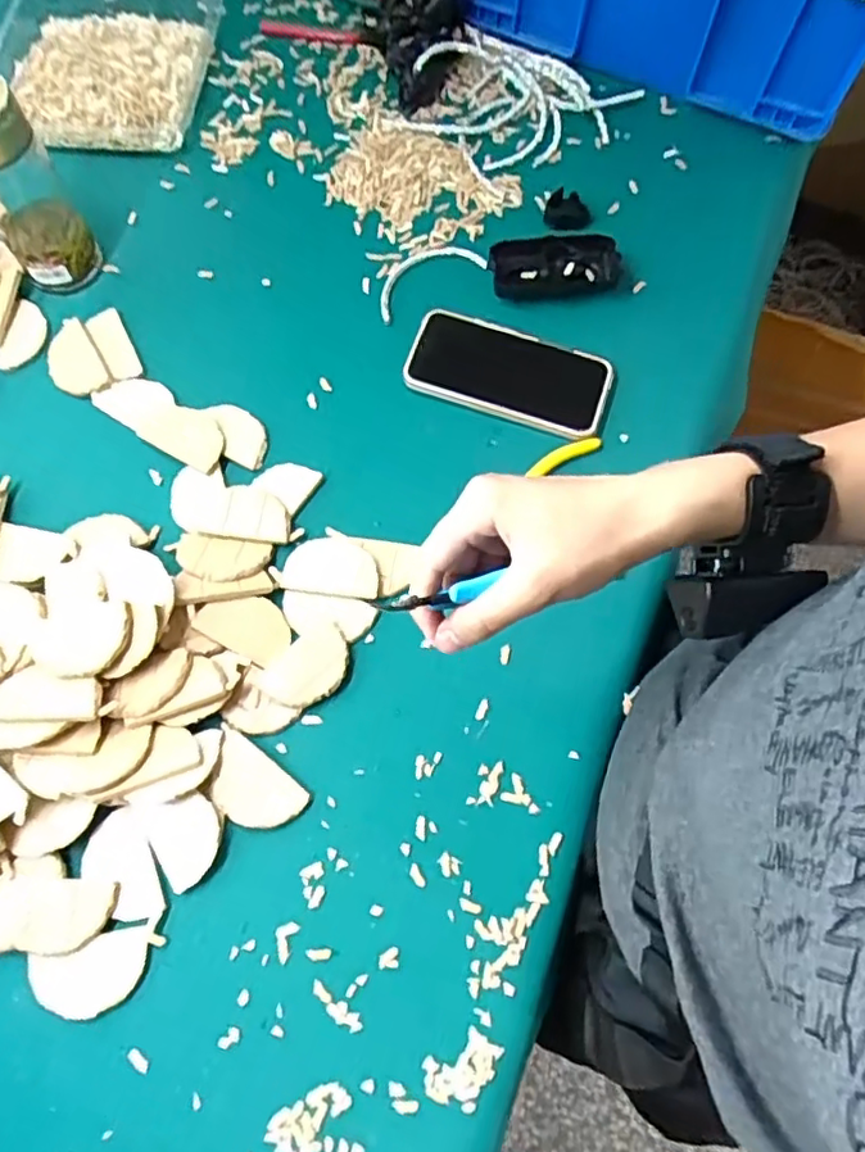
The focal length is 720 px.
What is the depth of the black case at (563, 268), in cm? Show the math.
Edges: (488, 268), (621, 258)
Actual span across the view ~ 11.7 cm
Span in pixels = sqrt((621 - 488)**2 + (268 - 258)**2) = 133 px
Depth = focal length * actual span / span in pixels = 720 * 11.7 / 133 = 63.3 cm
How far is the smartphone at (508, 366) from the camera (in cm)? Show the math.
Edges: (411, 345), (606, 408)
Actual span across the view ~ 17.0 cm
Span in pixels = sqrt((606 - 411)**2 + (408 - 345)**2) = 205 px
Depth = focal length * actual span / span in pixels = 720 * 17.0 / 205 = 59.7 cm
